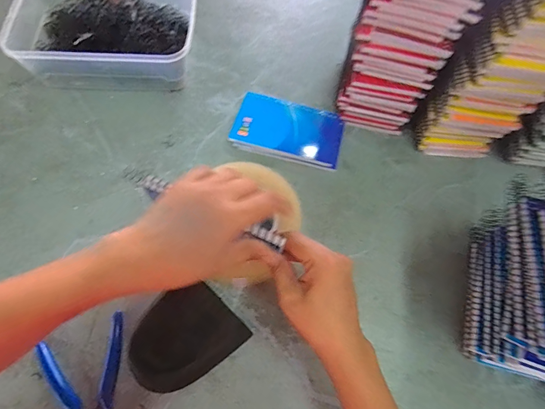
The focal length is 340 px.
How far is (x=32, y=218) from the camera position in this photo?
0.413 meters

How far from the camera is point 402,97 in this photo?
429 millimetres

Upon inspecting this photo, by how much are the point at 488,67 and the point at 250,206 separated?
0.291 m

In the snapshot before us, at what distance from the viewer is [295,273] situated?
290mm

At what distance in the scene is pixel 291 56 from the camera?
0.535 meters

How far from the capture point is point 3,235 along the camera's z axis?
404 mm

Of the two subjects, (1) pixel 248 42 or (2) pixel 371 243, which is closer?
(2) pixel 371 243

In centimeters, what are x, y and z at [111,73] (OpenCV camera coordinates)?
(-21.1, -17.2, 45.2)

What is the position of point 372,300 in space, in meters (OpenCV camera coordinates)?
(0.112, 0.109, 0.388)

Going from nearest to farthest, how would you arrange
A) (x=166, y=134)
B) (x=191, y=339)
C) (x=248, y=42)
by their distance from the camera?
(x=191, y=339) < (x=166, y=134) < (x=248, y=42)

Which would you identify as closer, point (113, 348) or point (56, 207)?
point (113, 348)

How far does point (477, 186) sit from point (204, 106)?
39.0 cm

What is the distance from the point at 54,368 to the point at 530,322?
0.444 metres

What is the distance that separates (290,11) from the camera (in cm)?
57.8

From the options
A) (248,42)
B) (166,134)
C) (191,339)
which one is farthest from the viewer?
(248,42)

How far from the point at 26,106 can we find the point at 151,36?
0.197 m

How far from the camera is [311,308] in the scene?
26.5cm

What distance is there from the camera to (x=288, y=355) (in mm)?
363

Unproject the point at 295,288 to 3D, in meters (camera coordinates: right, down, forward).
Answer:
(0.019, 0.067, 0.277)

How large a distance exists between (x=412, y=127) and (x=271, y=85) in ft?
0.696

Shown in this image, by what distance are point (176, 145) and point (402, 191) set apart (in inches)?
11.95

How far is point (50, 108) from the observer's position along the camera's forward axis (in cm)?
47.3

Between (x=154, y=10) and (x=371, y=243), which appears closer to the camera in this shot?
(x=371, y=243)
